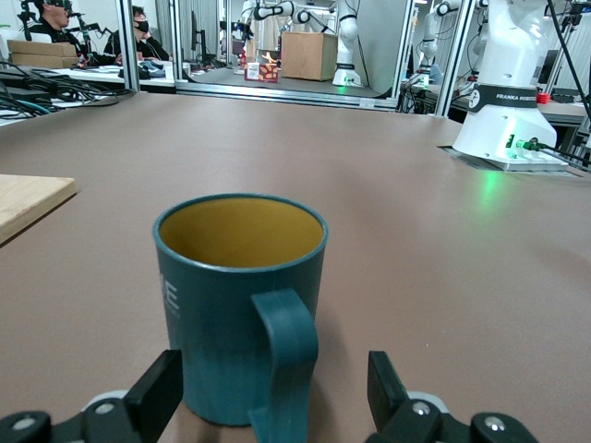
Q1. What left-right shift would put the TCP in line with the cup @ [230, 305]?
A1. Left 1.6 centimeters.

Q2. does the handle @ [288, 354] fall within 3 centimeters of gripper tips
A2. No.

